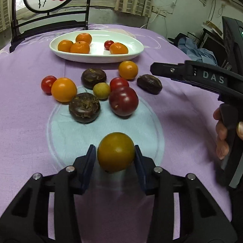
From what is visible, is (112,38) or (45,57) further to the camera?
(112,38)

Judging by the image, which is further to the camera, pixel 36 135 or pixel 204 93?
pixel 204 93

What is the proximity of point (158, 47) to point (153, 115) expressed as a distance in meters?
0.347

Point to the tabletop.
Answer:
(1, 119)

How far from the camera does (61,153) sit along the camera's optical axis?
0.113 metres

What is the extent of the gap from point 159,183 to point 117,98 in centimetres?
10.6

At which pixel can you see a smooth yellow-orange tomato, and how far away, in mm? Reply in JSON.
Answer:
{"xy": [116, 151], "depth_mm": 98}

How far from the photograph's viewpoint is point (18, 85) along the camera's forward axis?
0.482ft

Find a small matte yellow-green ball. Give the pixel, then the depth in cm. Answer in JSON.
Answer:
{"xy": [101, 90], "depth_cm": 15.7}

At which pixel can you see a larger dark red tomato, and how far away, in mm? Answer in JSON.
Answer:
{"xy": [123, 101], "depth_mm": 138}

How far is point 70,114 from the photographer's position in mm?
135

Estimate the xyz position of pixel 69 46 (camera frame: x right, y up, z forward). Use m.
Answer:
(-0.114, 0.169, 0.199)

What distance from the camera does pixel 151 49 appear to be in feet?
1.083

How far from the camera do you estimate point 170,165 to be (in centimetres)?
13.2

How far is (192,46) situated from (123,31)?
95.9 cm

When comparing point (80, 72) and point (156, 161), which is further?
point (80, 72)

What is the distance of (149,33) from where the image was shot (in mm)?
467

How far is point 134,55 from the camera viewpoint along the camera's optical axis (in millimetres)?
214

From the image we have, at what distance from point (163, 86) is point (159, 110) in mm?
76

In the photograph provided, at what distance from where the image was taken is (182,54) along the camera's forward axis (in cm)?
40.1

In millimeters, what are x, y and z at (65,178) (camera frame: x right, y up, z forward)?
(-37, -39, 64)
